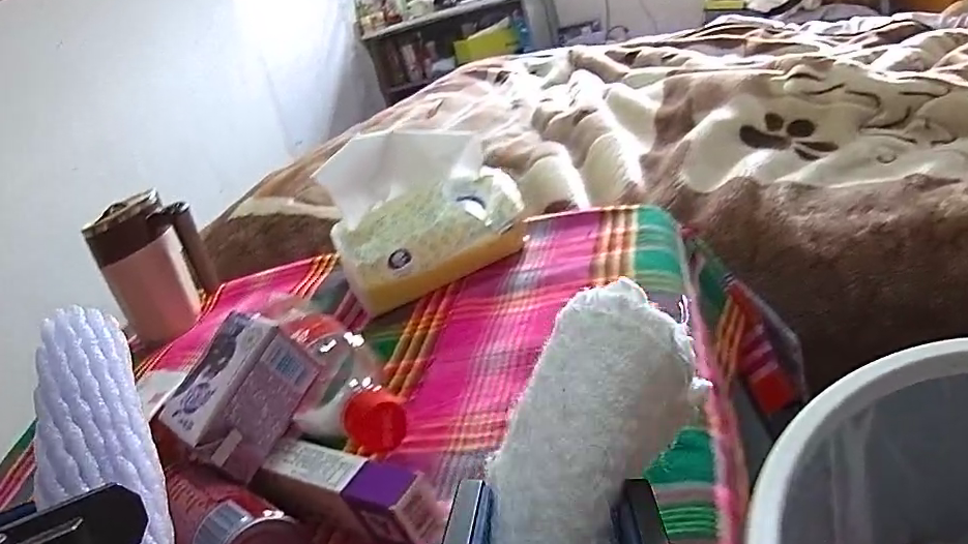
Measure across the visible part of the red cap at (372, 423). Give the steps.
Real size ≈ 3.1 cm
Edges: (342, 423), (408, 423)
Size in pixels = 408 - 342 = 66 px
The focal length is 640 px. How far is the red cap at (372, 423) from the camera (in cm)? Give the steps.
Depth = focal length * real size / size in pixels = 640 * 3.1 / 66 = 30.1 cm
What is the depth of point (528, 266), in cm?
44.8
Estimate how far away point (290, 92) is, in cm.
189.0
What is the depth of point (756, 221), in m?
0.572
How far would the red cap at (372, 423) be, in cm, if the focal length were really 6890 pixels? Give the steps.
Depth = focal length * real size / size in pixels = 6890 * 3.1 / 66 = 323.6 cm
